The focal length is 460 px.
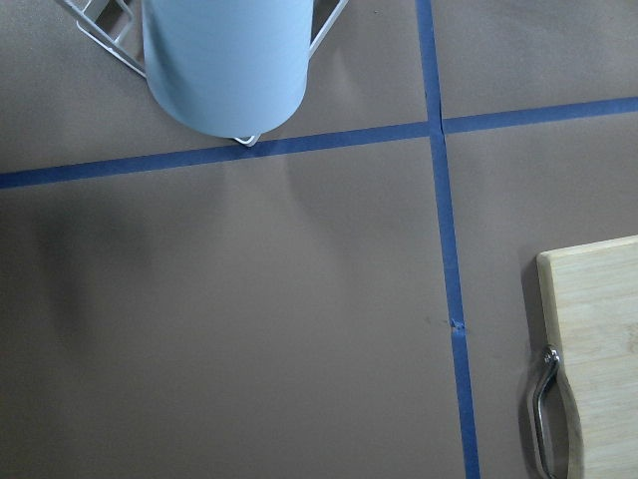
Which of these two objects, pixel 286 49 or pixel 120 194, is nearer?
pixel 286 49

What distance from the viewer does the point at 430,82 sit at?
301 mm

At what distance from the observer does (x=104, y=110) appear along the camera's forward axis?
299 millimetres

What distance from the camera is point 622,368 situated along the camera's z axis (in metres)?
0.296

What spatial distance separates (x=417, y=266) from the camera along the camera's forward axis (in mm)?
306

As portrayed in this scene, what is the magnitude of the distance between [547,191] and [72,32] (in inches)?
12.80

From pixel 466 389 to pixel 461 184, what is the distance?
0.137m

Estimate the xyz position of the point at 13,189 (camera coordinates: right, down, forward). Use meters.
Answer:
(-0.199, -0.035, 0.300)

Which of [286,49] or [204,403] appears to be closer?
[286,49]

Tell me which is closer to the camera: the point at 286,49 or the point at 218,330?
the point at 286,49

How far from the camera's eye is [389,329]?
0.308 metres

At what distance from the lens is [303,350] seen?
30.8cm

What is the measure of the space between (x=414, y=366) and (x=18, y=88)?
316 mm

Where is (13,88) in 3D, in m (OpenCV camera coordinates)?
(-0.198, -0.099, 0.298)

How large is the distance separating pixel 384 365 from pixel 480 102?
18.4cm

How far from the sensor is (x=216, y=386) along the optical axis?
1.009 feet

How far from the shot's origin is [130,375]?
30.6cm

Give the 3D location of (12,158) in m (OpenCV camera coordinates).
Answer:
(-0.199, -0.055, 0.300)

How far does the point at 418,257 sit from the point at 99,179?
21.4 centimetres

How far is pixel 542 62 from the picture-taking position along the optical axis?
0.301 m
